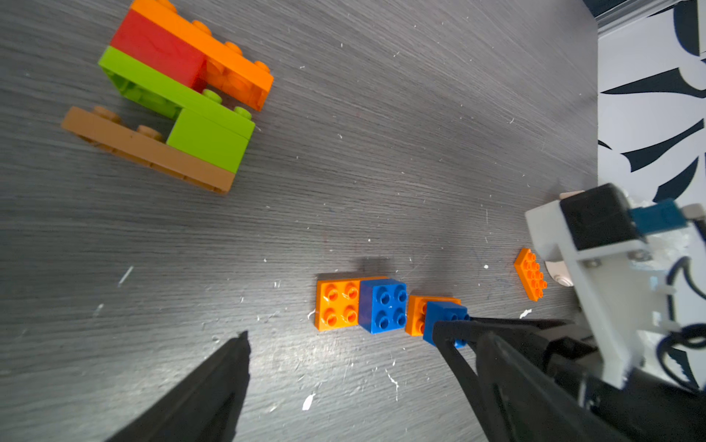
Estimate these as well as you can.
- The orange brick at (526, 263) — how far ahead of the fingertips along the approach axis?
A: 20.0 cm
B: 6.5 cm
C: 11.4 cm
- A: 20.0 cm
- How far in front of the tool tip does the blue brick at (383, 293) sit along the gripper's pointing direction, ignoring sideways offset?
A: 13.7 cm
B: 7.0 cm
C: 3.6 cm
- B: 7.0 cm
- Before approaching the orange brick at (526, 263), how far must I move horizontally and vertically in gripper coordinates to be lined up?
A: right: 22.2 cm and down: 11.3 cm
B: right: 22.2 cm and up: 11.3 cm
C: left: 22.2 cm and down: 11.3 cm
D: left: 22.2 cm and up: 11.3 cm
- A: right: 22.2 cm and down: 11.3 cm
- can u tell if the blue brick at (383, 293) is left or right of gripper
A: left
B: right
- B: right
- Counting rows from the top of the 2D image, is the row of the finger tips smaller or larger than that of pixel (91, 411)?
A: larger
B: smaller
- B: smaller
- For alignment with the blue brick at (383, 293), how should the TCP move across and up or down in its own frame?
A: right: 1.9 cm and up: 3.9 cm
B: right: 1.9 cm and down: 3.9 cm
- B: right: 1.9 cm and down: 3.9 cm
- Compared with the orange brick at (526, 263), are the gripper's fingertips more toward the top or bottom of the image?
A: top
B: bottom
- B: bottom
